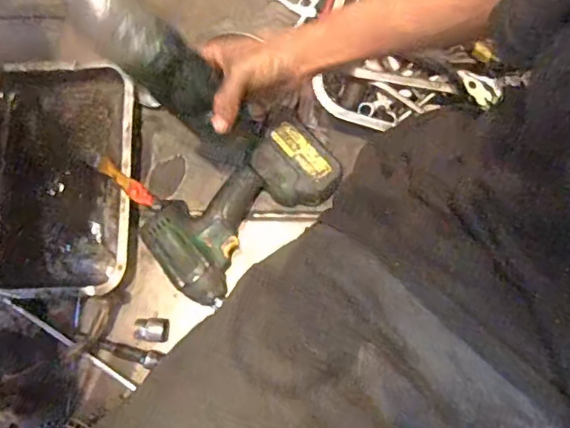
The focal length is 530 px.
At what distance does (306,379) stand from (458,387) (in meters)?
0.100

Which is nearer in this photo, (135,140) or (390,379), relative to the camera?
(390,379)

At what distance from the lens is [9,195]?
0.701 metres

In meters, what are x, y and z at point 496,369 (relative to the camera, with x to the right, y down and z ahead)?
(0.121, 0.089, 0.318)

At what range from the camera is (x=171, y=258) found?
24.99 inches

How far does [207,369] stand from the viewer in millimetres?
269

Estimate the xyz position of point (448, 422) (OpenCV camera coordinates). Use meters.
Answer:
(0.092, 0.117, 0.312)

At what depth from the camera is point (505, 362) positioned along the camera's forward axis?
1.040ft

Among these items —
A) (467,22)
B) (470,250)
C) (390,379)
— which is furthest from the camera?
(467,22)

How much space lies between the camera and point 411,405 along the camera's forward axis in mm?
304

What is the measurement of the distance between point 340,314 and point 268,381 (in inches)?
2.39

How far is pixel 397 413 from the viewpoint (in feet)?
0.985

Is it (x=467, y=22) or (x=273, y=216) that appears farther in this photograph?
(x=273, y=216)

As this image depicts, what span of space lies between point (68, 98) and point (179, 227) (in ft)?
0.916

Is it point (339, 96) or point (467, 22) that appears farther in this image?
point (339, 96)

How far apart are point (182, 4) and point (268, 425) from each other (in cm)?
69.1

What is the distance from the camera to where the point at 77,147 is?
0.735 metres

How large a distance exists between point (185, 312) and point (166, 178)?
7.23 inches

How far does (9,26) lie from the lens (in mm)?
771

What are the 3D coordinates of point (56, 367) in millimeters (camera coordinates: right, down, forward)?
(-290, 194, 666)

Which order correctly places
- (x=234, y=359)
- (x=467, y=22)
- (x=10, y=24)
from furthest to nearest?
1. (x=10, y=24)
2. (x=467, y=22)
3. (x=234, y=359)

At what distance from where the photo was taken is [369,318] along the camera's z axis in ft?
1.020

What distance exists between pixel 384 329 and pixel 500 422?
8.2cm
